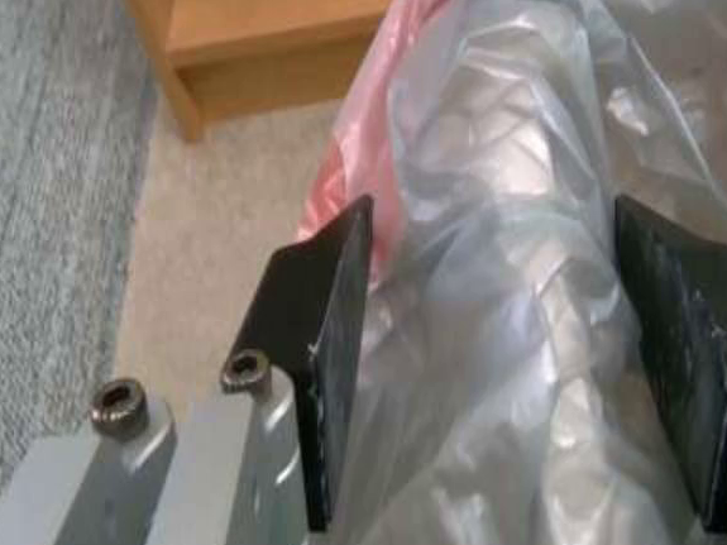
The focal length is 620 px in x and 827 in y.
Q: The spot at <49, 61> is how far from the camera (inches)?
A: around 22.5 inches
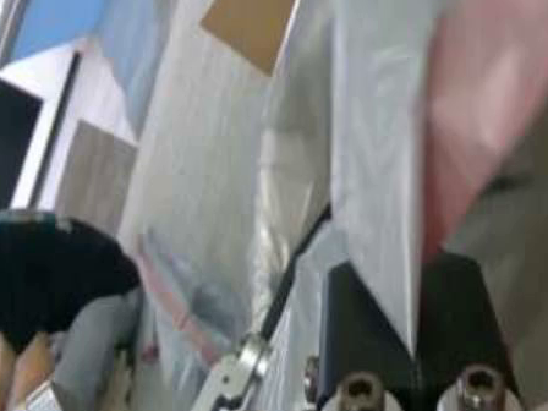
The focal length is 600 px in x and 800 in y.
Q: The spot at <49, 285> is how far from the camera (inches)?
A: around 68.0 inches
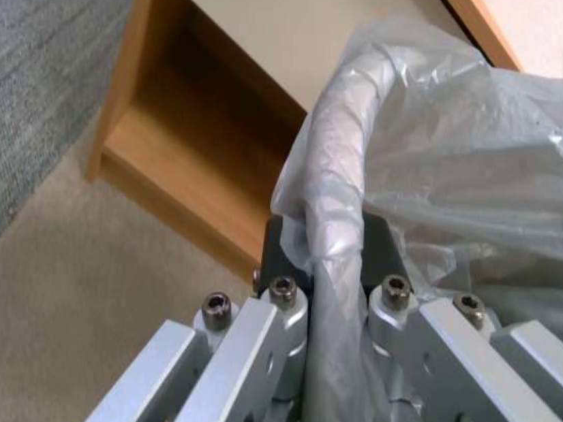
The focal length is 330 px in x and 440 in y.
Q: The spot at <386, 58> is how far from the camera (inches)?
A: around 4.3 inches
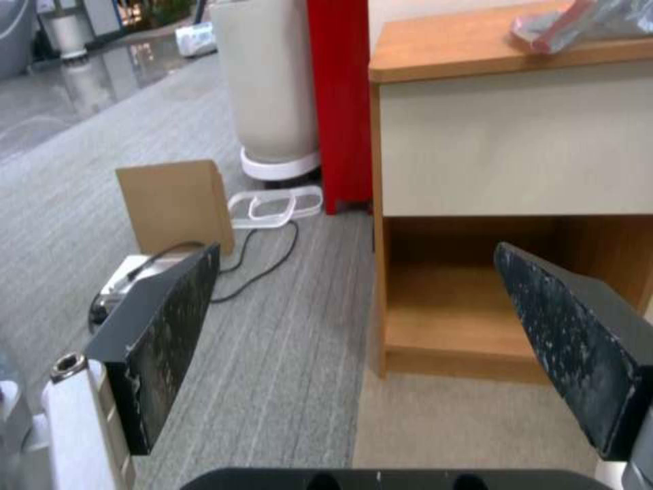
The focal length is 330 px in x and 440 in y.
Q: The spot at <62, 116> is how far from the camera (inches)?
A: around 101.1 inches
